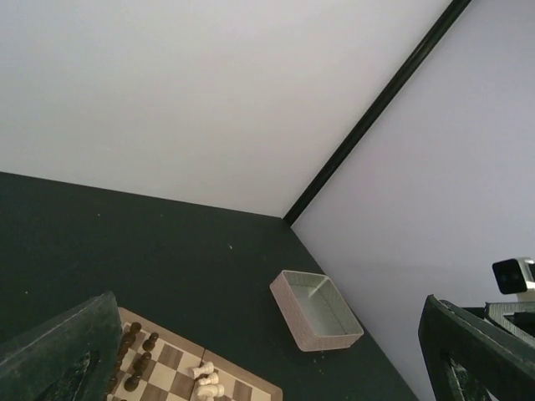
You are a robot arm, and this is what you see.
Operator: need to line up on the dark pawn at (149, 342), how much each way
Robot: left by 0.17 meters / down by 0.29 meters
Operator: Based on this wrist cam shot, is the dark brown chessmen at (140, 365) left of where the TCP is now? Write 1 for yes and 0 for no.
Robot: 1
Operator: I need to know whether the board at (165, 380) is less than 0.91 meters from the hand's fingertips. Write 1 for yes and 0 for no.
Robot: 1
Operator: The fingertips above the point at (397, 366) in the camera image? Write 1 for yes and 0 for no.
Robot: 1
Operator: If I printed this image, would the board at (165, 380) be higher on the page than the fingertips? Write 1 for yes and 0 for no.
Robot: 0
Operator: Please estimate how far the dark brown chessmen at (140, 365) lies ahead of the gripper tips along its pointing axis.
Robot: 0.21 meters
